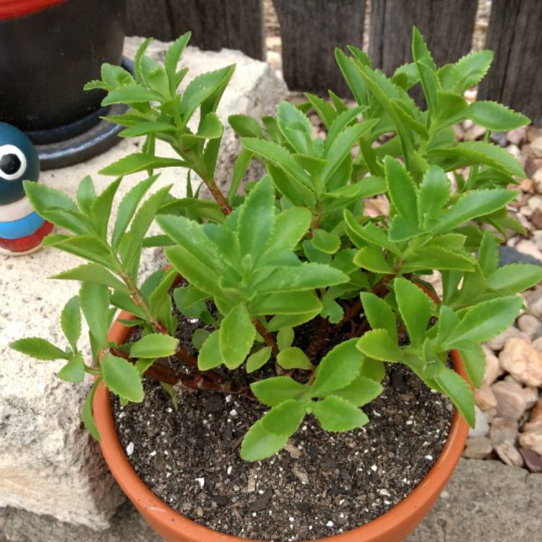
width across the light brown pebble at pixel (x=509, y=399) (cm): 2.2
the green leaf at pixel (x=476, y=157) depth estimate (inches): 22.4
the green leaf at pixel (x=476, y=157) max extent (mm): 49
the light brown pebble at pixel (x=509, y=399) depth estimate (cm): 84.4
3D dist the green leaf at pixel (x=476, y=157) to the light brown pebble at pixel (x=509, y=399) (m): 0.324
